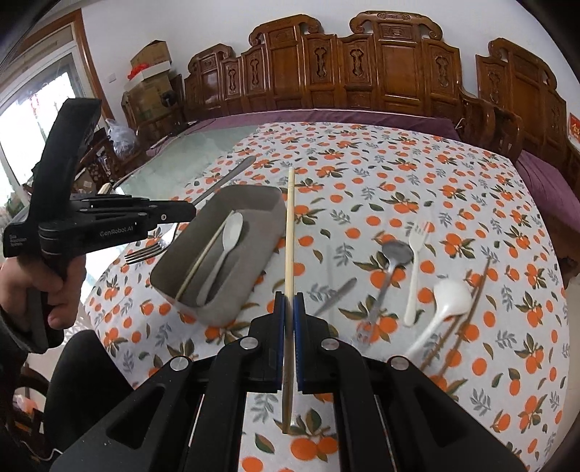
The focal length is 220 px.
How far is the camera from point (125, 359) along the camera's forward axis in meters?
0.228

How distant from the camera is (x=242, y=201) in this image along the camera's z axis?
376 mm

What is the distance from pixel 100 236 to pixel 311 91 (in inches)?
55.56

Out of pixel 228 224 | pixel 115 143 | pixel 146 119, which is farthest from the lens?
pixel 146 119

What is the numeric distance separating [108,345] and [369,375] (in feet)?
1.255

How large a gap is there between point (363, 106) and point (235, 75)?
985mm

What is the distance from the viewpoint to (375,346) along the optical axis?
201 mm

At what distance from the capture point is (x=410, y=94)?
2.821ft

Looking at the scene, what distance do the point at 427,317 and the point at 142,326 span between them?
37.9 cm

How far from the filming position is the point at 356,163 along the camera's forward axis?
43.6 centimetres

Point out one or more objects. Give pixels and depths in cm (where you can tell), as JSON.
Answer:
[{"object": "tray", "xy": [261, 198], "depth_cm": 35.3}, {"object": "white plastic spoon", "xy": [227, 247], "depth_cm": 32.8}, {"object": "white plastic fork", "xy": [415, 268], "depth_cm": 24.6}, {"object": "white ladle spoon", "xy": [446, 301], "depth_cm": 19.4}, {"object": "orange-print tablecloth", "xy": [398, 174], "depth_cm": 38.6}, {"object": "pale wooden chopstick", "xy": [290, 232]}]

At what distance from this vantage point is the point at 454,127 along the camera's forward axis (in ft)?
2.468

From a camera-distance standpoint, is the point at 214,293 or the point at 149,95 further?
the point at 149,95

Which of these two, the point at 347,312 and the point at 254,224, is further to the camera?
the point at 254,224

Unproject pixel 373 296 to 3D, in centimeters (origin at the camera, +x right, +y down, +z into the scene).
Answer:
(9.8, 5.8, 24.0)

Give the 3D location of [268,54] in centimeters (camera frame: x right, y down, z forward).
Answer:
(-13.5, -127.1, 108.1)

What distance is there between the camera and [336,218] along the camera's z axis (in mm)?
337

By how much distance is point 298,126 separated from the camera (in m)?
0.646
